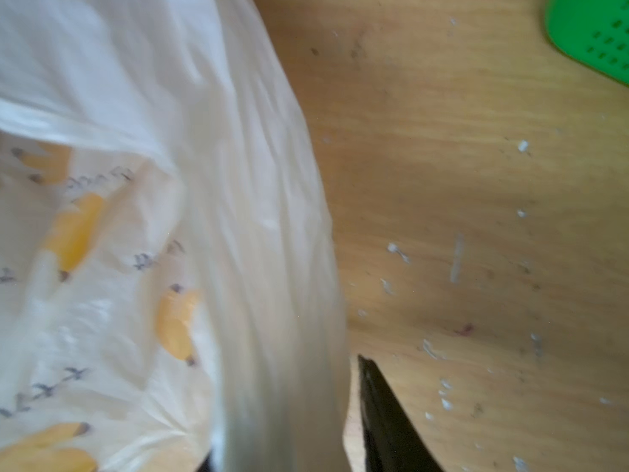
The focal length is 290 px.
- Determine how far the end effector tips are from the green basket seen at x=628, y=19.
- Approx. 24.2 centimeters.
